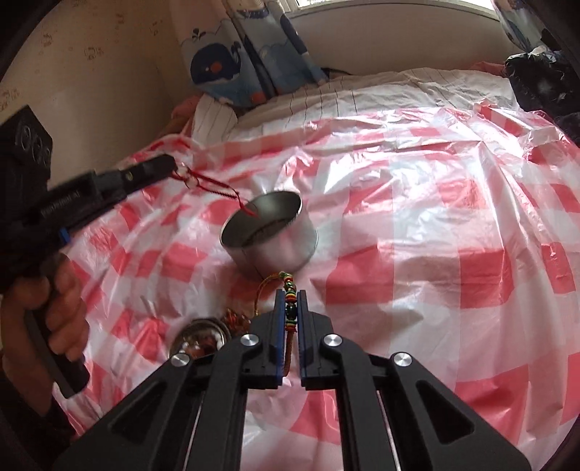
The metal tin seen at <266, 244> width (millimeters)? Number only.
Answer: 89
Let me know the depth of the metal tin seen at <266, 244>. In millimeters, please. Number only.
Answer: 201
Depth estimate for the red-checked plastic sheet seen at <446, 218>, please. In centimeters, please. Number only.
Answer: 17.7
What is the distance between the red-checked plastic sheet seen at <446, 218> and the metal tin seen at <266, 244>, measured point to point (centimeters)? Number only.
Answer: 17.5
